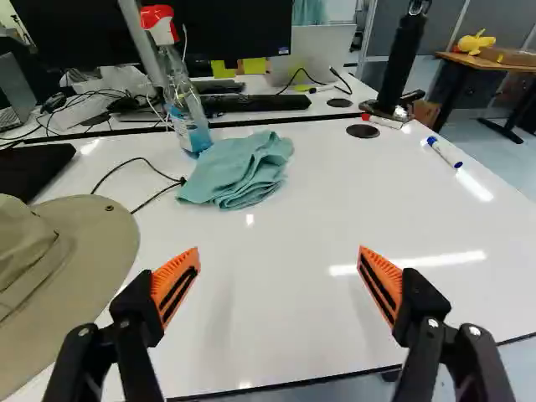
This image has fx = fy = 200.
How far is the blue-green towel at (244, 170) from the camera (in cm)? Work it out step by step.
Actual span ≈ 20.1 cm
Opposite edges: (183, 184), (287, 162)
Span in the image = √((287 - 183)² + (184 - 162)²) = 106 px
Depth = focal length × actual span / span in the image = 200 × 20.1 / 106 = 37.9 cm
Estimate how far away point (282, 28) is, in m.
0.58
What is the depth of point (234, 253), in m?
0.28
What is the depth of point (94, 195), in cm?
38.1
